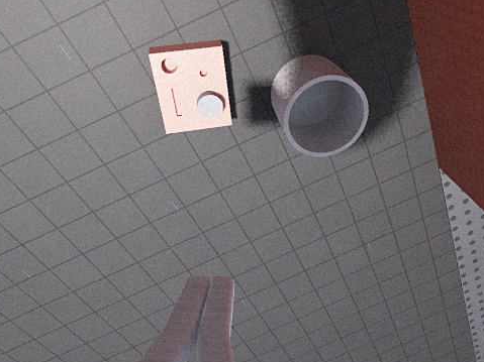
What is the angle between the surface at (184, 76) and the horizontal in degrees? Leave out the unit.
0
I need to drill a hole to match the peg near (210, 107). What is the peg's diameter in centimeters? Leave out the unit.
2.3
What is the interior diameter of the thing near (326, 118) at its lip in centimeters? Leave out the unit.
7.0
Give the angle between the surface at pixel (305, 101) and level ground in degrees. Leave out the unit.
0
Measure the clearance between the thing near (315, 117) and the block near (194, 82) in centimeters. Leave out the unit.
4.3
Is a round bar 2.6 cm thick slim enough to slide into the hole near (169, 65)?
nope
